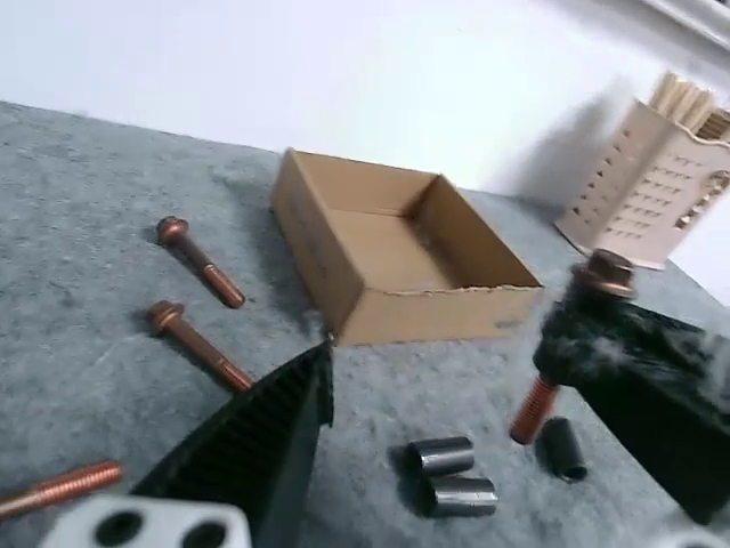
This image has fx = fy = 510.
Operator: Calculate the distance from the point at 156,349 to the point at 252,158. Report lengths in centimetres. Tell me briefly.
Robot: Around 24.3 cm.
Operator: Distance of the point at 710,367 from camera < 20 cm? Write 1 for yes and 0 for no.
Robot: 1
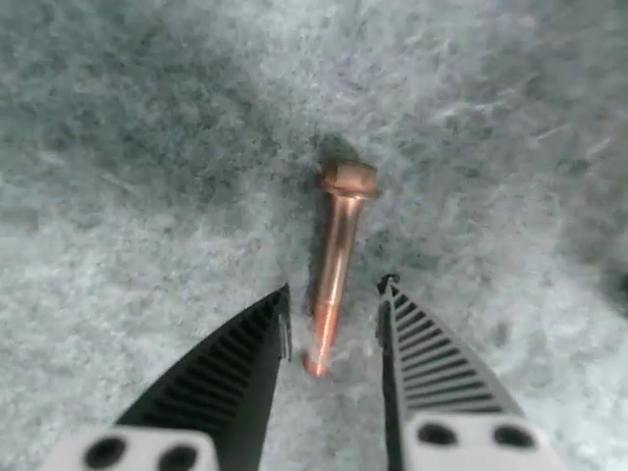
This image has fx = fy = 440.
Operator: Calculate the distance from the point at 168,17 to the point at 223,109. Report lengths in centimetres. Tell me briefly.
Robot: Around 2.9 cm.
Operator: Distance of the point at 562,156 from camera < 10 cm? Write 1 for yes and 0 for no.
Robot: 0
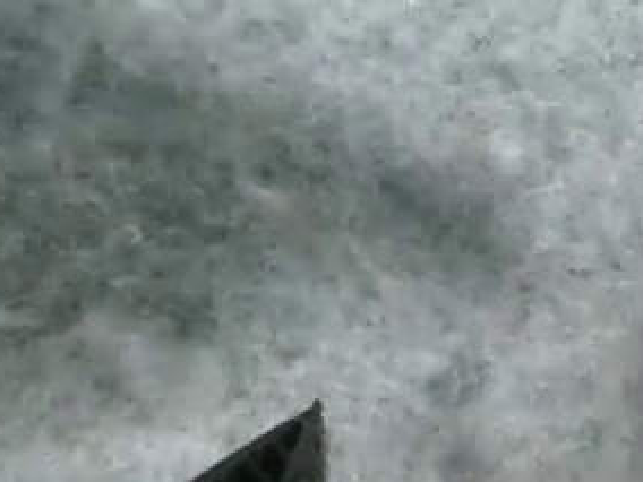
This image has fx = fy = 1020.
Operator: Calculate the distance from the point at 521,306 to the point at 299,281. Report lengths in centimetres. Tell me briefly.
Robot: Around 3.5 cm.
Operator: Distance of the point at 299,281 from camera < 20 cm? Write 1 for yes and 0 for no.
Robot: 1
